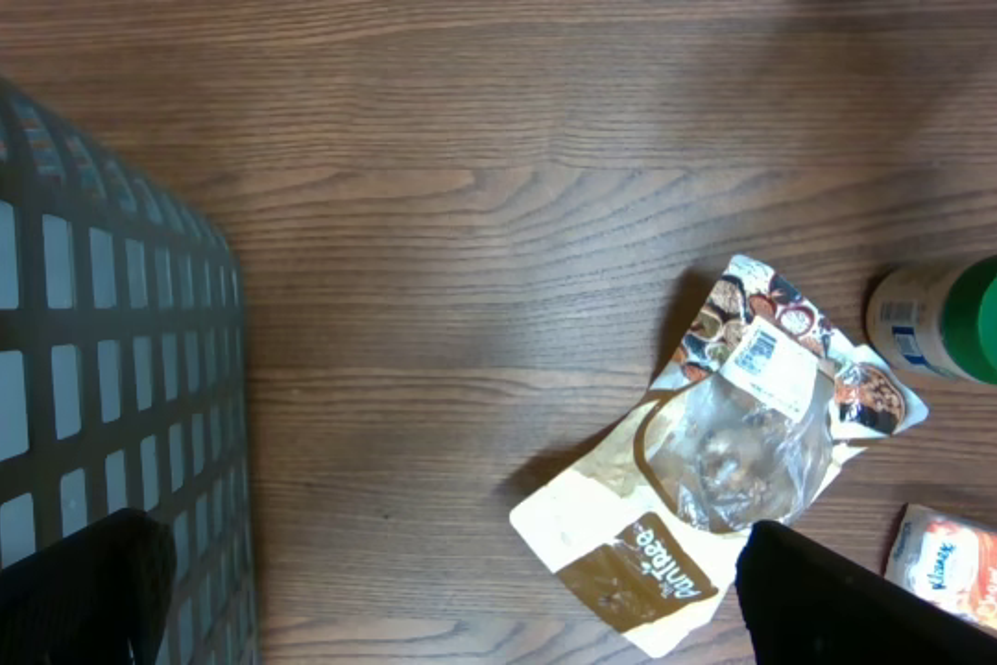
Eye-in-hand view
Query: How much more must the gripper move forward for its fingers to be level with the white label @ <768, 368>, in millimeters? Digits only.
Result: 208
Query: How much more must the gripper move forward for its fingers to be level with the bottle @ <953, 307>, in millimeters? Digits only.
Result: 198
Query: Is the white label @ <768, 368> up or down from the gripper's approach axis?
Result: down
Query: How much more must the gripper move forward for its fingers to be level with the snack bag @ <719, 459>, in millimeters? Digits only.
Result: 200
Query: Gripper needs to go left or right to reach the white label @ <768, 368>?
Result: right
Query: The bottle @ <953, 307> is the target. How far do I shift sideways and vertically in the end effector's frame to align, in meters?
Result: 0.25 to the right, then 0.04 down
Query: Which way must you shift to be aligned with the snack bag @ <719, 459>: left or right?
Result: right
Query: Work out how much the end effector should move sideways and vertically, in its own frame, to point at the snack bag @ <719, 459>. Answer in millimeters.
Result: 152 to the right, then 138 down
